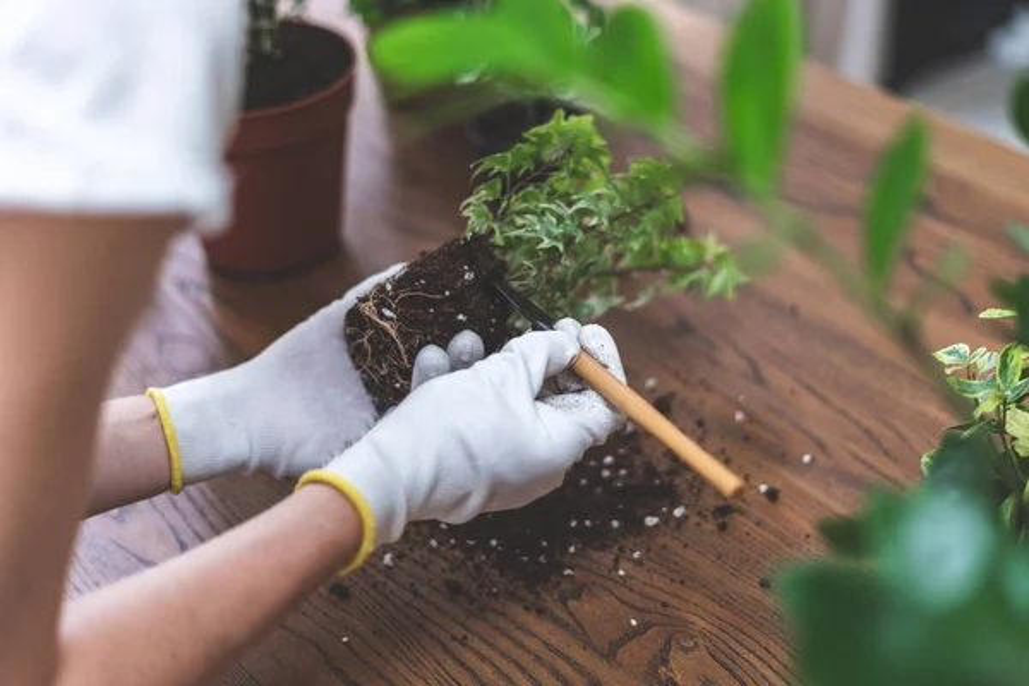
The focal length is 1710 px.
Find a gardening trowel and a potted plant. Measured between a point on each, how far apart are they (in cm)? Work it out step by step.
Gardening trowel: pixel (631, 402), depth ~ 102.3 cm
Potted plant: pixel (537, 252), depth ~ 109.9 cm
Offset in the image plane ~ 10.9 cm
Depth offset = 109.9 - 102.3 = 7.6 cm
Distance = sqrt(offset in the image plane**2 + depth offset**2) = sqrt(10.9**2 + 7.6**2) = 13.3 cm
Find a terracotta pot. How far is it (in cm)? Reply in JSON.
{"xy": [288, 182], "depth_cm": 123.8}
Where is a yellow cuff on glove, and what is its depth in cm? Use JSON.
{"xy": [168, 438], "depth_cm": 107.2}
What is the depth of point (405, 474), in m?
0.982
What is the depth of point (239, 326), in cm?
125.3
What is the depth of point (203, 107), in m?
0.748
